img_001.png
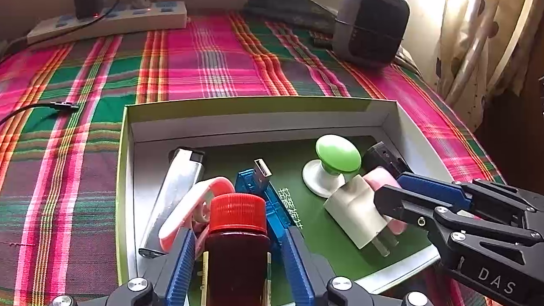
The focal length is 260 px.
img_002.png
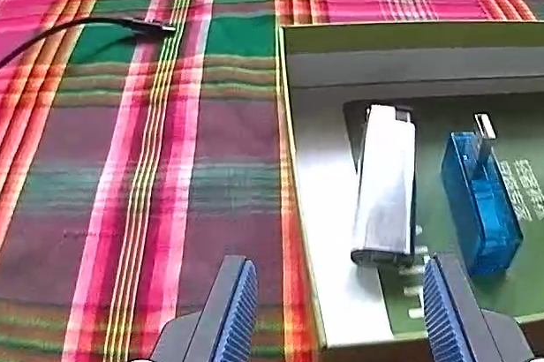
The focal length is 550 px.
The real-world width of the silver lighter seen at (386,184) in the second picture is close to 2 cm.
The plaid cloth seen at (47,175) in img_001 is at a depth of 16 cm.
